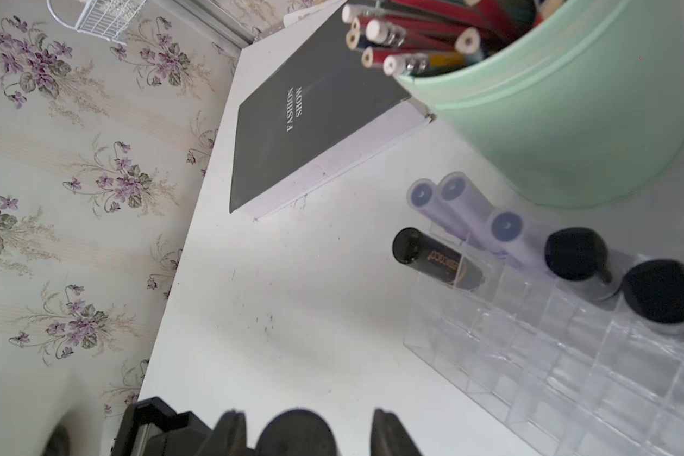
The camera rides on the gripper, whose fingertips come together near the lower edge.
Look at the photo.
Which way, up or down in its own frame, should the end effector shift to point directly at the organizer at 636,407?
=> down
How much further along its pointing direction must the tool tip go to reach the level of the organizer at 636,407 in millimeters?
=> about 66 millimetres
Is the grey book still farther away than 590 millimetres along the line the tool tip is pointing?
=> no
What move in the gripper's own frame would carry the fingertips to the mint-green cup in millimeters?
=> 109 millimetres right / 61 millimetres up / 89 millimetres forward
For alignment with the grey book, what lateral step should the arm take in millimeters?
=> 24 millimetres right
